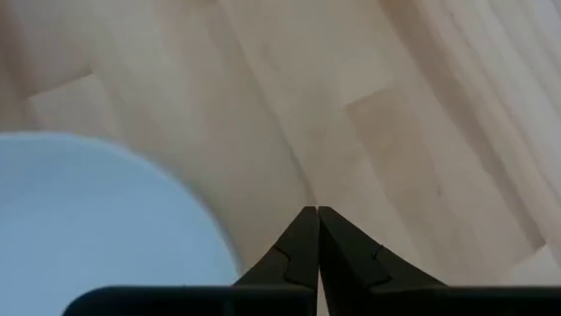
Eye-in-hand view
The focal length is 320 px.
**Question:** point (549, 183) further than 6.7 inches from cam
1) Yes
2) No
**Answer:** 1) Yes

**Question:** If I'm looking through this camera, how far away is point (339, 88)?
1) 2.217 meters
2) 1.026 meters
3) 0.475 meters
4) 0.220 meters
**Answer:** 4) 0.220 meters

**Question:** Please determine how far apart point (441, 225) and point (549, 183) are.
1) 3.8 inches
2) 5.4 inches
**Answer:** 1) 3.8 inches

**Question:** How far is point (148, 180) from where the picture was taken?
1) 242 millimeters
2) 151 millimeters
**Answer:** 2) 151 millimeters

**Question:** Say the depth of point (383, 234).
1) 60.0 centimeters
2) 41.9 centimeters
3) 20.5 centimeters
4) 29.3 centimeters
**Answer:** 3) 20.5 centimeters

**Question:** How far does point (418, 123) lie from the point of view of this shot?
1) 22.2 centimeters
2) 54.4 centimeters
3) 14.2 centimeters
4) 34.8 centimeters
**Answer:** 1) 22.2 centimeters

